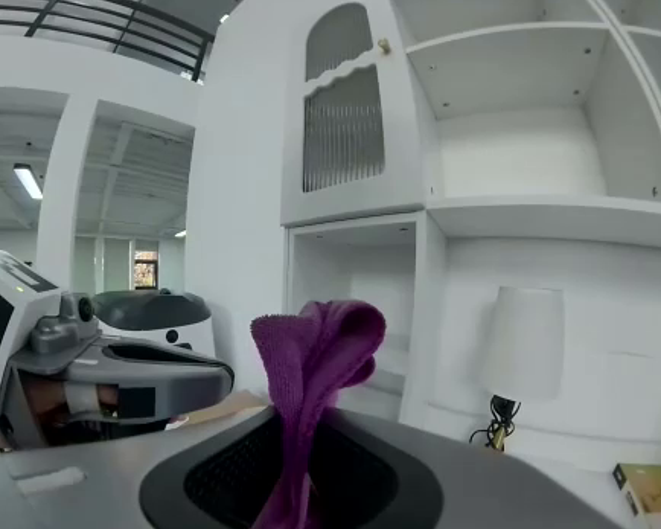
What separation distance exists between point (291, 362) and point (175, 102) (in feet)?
7.260

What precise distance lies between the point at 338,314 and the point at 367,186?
318 millimetres

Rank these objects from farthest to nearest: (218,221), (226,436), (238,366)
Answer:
(218,221), (238,366), (226,436)

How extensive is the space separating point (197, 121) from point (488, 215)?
6.850 feet

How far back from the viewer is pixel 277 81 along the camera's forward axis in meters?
0.958

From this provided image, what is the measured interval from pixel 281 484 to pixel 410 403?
0.311 meters

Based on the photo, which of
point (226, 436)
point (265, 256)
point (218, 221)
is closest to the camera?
point (226, 436)

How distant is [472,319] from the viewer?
1.611 feet

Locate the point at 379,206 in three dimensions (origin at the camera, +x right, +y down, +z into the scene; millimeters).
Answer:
(78, -91, 363)

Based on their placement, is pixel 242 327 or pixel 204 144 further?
pixel 204 144

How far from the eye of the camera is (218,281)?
3.754 feet

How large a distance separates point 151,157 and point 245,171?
78.71 inches

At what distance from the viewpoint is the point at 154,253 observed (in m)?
4.665

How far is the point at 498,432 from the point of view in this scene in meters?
0.321

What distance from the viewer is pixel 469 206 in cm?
30.4

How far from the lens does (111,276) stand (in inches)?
158.30

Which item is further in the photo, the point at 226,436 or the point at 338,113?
the point at 338,113

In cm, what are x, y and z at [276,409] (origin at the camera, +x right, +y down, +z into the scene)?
(-2.3, 6.3, 8.6)

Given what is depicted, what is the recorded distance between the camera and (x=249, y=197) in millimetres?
1011

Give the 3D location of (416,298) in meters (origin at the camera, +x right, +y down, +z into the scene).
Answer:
(0.130, 0.048, 0.338)

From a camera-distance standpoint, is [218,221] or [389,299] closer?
[389,299]

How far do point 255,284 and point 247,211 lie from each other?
345 mm

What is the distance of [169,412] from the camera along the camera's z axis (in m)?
0.102
